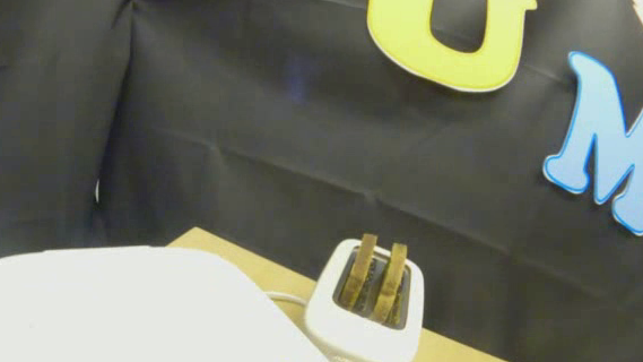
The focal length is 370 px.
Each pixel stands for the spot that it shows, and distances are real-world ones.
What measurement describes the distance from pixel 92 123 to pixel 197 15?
15.12 inches

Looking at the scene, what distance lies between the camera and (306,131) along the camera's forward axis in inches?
29.17

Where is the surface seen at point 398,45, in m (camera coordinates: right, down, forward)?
(0.174, -0.298, 0.665)

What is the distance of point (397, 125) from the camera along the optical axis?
70.2cm

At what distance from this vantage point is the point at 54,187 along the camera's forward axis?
2.141 feet

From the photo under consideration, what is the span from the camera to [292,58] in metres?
0.708

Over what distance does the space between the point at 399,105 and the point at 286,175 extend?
0.292 meters

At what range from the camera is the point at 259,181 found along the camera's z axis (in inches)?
30.82

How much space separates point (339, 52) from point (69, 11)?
570 millimetres

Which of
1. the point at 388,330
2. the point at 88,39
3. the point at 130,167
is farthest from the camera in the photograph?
the point at 130,167

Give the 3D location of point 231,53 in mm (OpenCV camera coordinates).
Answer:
(-173, -317, 726)

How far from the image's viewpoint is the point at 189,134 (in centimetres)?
78.8

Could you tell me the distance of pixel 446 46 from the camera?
0.646m

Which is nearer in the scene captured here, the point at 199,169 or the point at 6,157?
the point at 6,157

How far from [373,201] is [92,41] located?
72.5 centimetres

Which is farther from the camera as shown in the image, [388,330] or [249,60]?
[249,60]

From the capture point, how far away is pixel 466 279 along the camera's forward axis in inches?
28.65

